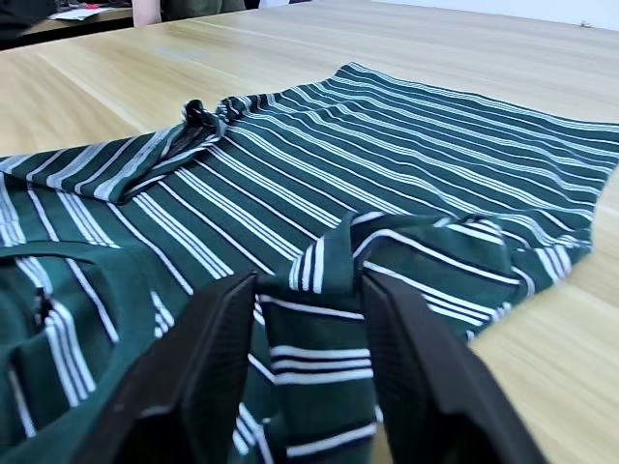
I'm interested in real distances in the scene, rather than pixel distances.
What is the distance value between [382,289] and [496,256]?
0.095m

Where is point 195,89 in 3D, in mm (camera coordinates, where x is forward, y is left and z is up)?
(360, 140, 196)

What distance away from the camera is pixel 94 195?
19.7 centimetres

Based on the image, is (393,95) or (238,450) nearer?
(238,450)

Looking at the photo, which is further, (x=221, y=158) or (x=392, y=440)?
(x=221, y=158)

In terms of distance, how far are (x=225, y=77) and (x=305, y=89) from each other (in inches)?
4.98

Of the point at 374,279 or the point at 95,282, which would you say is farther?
the point at 95,282

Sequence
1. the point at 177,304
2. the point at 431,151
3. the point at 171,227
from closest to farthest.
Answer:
the point at 177,304, the point at 171,227, the point at 431,151

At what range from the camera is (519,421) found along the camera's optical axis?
0.049 metres

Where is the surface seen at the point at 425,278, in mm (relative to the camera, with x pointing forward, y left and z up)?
(138, -54, -14)

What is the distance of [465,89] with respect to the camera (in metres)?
0.322

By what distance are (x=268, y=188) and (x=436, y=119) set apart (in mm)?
183

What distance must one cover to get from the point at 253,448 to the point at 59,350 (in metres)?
0.091

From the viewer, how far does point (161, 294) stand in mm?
144

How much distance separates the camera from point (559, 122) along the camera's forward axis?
258 mm

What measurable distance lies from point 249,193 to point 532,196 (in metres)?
0.186

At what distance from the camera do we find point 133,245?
168mm

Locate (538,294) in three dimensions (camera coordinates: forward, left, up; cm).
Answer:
(14.3, -11.0, -2.2)

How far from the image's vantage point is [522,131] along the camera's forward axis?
0.824ft

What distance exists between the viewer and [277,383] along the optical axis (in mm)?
108

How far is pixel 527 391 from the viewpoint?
0.374 ft

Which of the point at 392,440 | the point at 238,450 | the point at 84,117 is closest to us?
the point at 392,440

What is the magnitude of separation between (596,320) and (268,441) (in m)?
0.151
